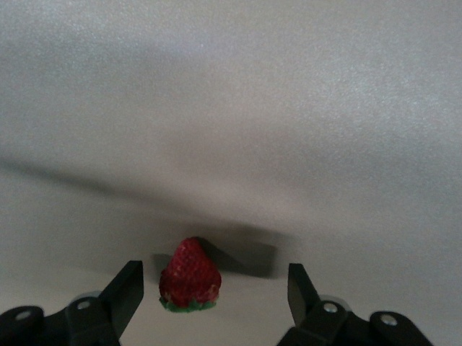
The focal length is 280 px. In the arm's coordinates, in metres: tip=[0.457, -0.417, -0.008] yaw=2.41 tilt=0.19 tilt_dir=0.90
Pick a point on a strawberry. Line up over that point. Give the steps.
Strawberry: pixel (190, 284)
Spot straight below the gripper: (215, 281)
Offset right in the image ≈ -0.010 m
Offset up in the image ≈ 0.016 m
Image right, in the arm's axes = (cos(yaw), sin(yaw)) = (cos(2.41), sin(2.41)) = (-0.744, 0.668)
Image up, in the arm's axes = (-sin(yaw), cos(yaw)) = (-0.668, -0.744)
Move = offset right × image right + offset up × image up = -0.010 × (-0.744, 0.668) + 0.016 × (-0.668, -0.744) = (-0.003, -0.019) m
New position = tip + move = (0.457, -0.417) + (-0.003, -0.019) = (0.454, -0.436) m
Distance to move = √((-0.003)² + (-0.019)²) = 0.019 m
Lined up before the move (within 0.02 m)? 0.019 < 0.02, so yes
